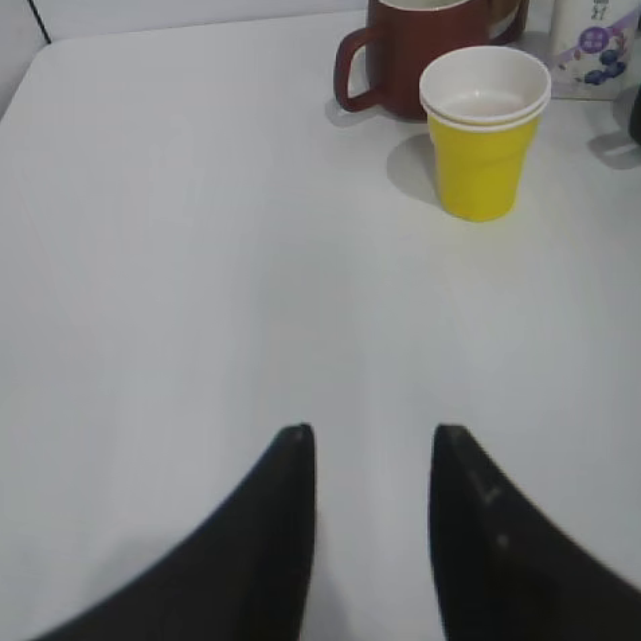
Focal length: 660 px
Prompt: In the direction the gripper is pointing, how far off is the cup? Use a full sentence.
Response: The approach-axis offset between the TCP and the cup is 258 millimeters.

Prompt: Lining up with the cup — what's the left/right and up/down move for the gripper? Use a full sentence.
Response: The sideways and vertical offset from the gripper's axis to the cup is 65 millimeters to the right and 32 millimeters up.

